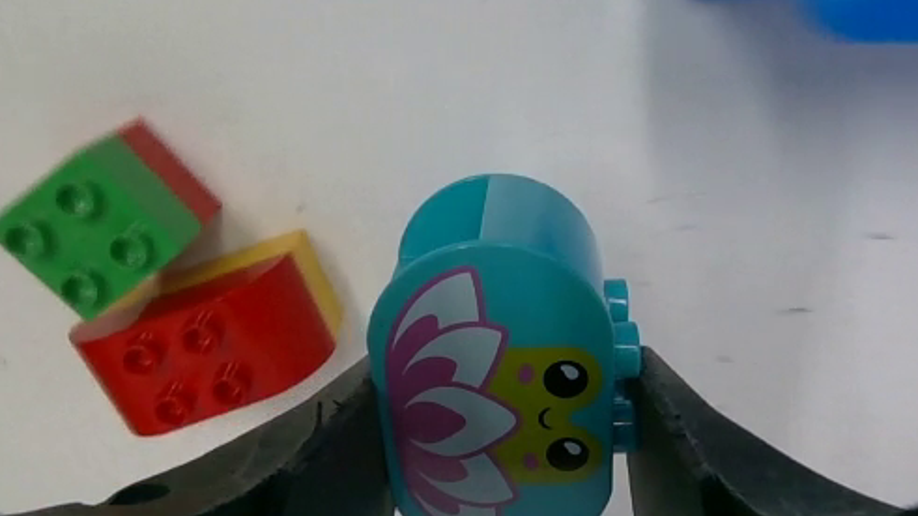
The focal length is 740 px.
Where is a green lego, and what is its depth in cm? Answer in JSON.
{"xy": [101, 225], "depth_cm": 17.1}
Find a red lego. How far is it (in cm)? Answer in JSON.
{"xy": [217, 346], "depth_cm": 18.3}
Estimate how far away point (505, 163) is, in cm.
21.5
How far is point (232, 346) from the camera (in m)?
0.187
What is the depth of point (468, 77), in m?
0.204
